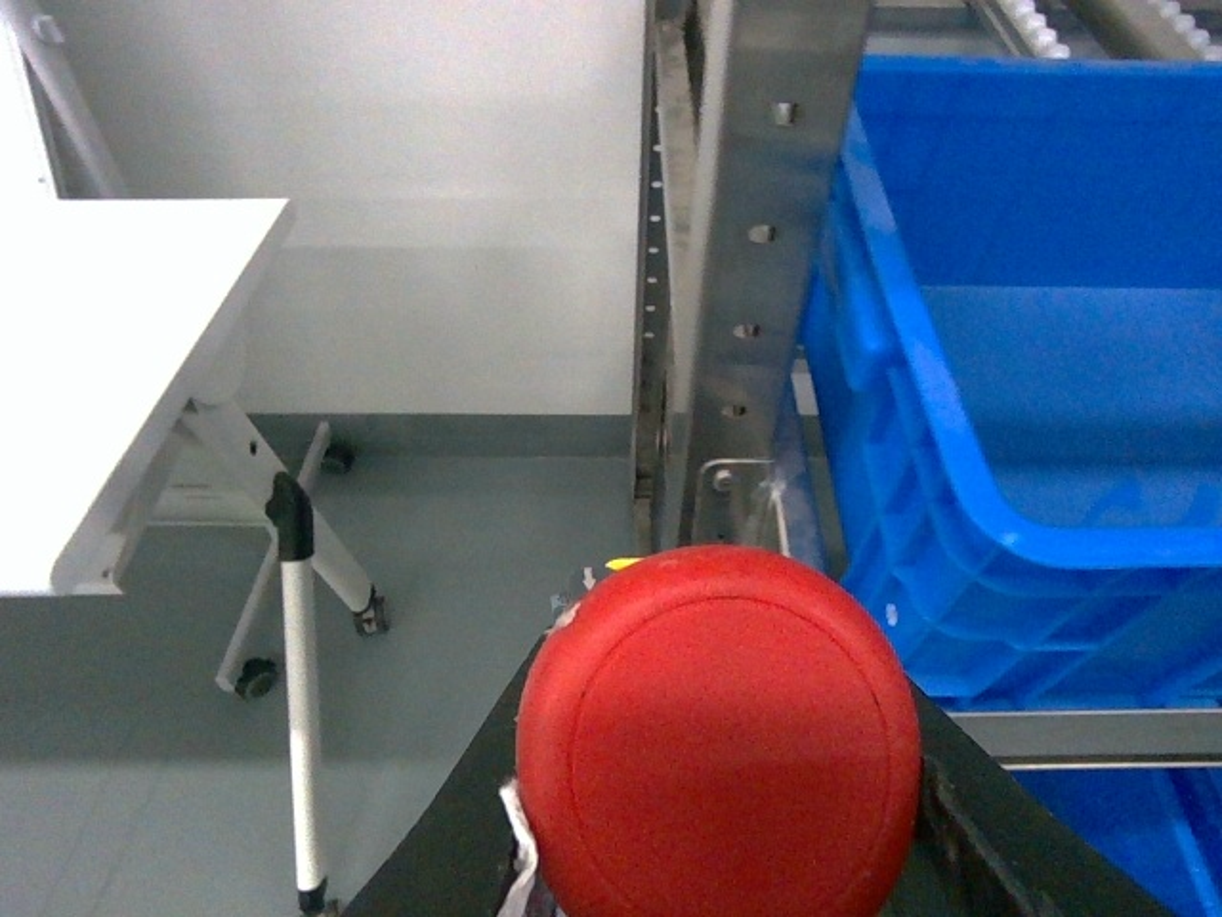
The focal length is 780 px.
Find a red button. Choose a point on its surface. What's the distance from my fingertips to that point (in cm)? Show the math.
Where the fingertips would meet: pixel (692, 656), depth ≈ 10.0 cm
Red button: pixel (718, 734), depth ≈ 6.5 cm
Ahead = object depth − fingertip depth = 6.5 − 10.0 = -3.5 cm
Right of the fingertips ≈ -0.1 cm
Down from the fingertips ≈ -0.1 cm
Total distance = √(ahead² + right² + down²) = √((-3.5)² + (-0.1)² + (-0.1)²) = 3.5 cm
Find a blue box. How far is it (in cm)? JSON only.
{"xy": [1012, 335], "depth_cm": 52.7}
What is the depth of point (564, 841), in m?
0.065
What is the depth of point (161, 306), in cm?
66.2
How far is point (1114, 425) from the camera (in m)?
0.491
